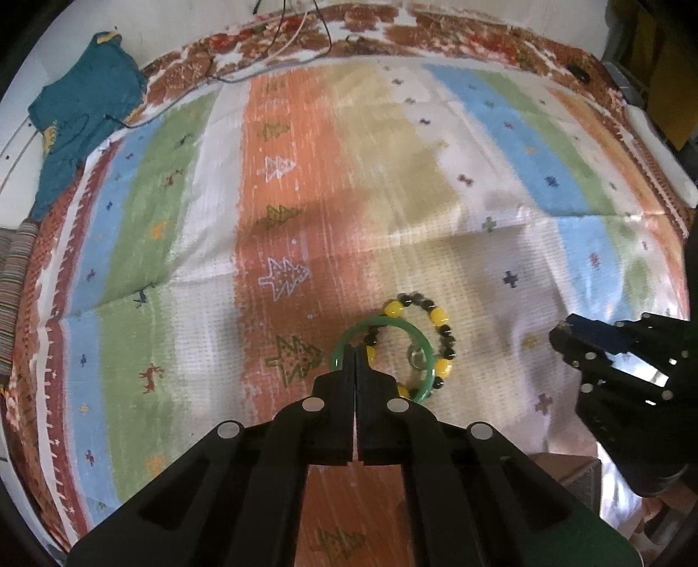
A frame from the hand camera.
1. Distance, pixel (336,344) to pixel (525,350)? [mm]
157 millimeters
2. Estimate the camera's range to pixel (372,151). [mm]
265 millimeters
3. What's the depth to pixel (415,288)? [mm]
210 millimeters
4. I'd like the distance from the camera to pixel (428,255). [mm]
219 millimeters
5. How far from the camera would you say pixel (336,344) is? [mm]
193 millimeters
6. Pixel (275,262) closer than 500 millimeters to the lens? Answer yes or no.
yes
